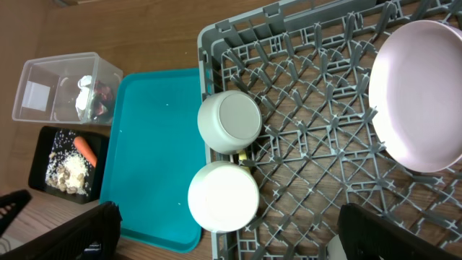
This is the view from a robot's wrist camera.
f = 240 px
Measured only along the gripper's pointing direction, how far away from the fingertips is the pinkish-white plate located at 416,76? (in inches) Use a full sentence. Ignoring sideways offset, the pinkish-white plate located at 416,76 is ahead of the fingertips along the tool axis by 9.5 inches.
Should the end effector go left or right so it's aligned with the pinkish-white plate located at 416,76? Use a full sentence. The lateral correction needed for the pinkish-white plate located at 416,76 is to the right.
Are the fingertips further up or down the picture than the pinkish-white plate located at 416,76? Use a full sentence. The fingertips are further down in the picture.
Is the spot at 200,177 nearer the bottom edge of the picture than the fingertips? No.
